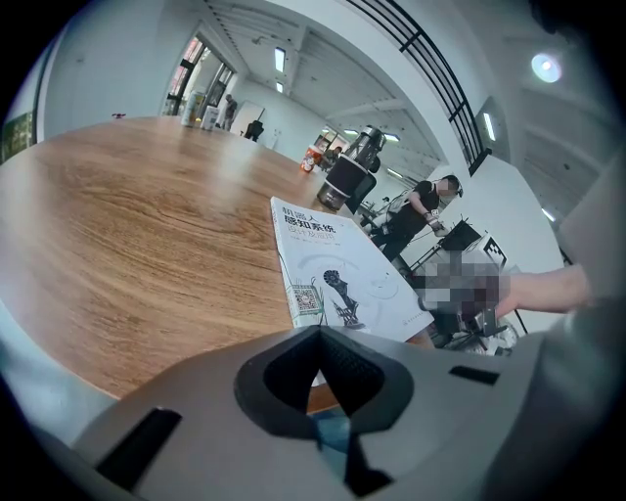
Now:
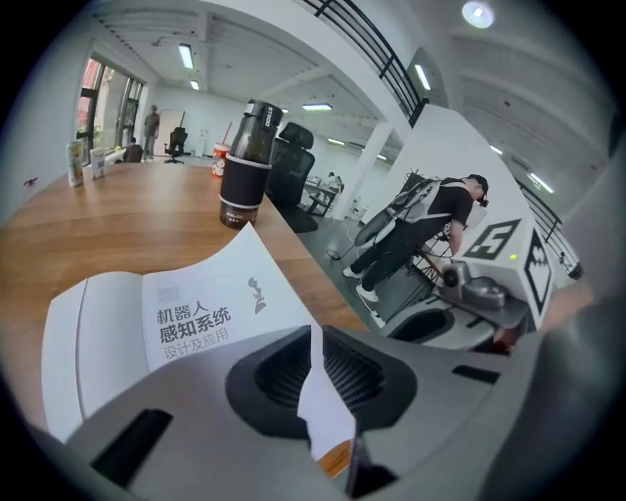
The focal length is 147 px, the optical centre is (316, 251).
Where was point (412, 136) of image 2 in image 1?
[470, 184]
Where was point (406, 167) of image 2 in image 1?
[457, 214]
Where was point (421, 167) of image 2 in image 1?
[470, 217]
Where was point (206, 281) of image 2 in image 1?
[319, 221]
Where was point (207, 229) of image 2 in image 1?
[309, 198]
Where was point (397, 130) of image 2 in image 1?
[456, 175]
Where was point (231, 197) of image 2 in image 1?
[335, 182]
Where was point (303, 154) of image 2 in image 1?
[367, 176]
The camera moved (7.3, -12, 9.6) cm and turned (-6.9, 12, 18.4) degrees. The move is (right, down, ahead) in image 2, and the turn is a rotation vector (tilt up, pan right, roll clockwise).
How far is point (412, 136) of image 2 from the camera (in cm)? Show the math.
Match in image 1: (470, 184)
Lens distortion: too large to triangulate
Depth ~ 255.9 cm
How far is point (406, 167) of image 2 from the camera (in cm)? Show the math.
Match in image 1: (457, 214)
Lens distortion: too large to triangulate
Depth ~ 274.4 cm
